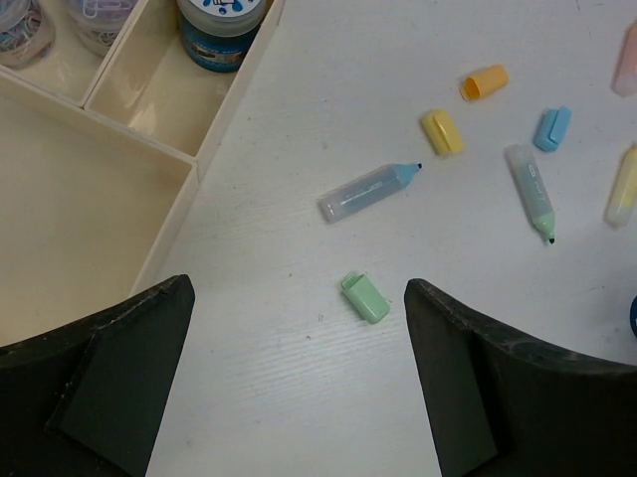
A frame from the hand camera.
distance left right from fingers to the yellow cap located at <439, 126> in metres?
Right by 0.122 m
you're the gripper. is the green cap located at <359, 290> less than 0.079 m from your fingertips? (yes/no)
No
If the hand keeps moving straight where it points, how far until the fingertips are level with the blue cap located at <551, 131> in metres?
0.254 m
